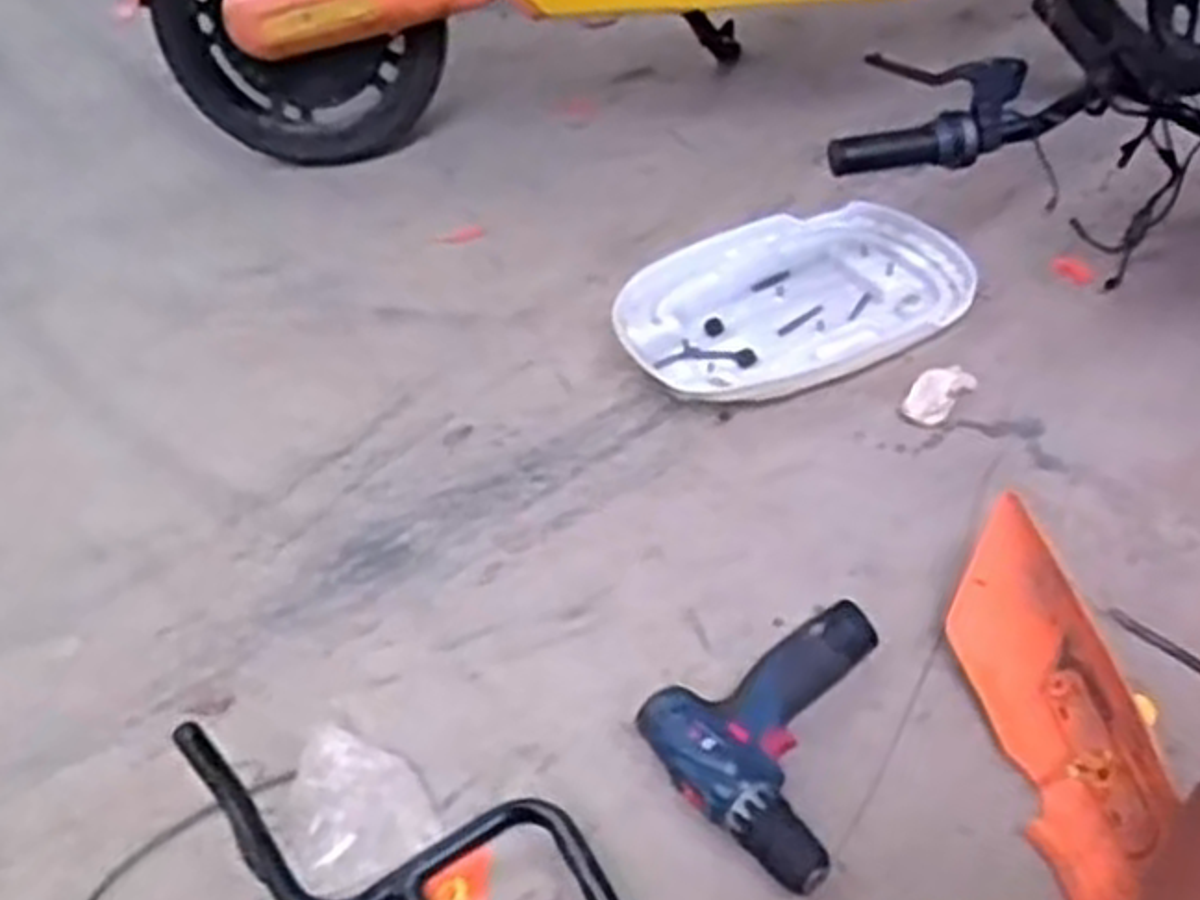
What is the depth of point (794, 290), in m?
1.41
